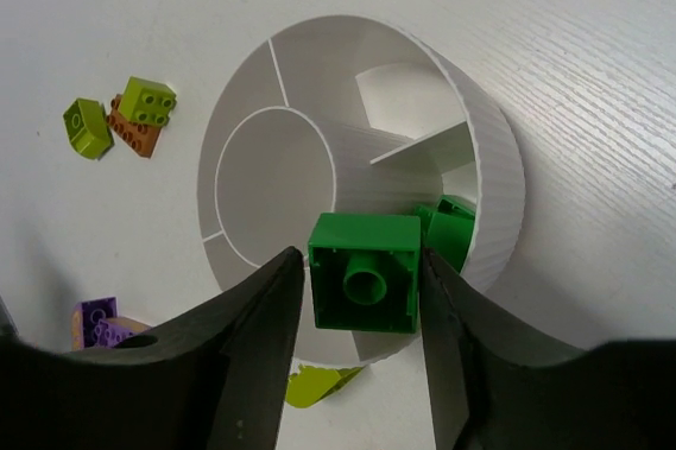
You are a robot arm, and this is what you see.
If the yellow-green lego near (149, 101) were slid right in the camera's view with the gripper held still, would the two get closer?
yes
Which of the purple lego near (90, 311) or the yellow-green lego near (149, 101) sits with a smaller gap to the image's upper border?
the yellow-green lego
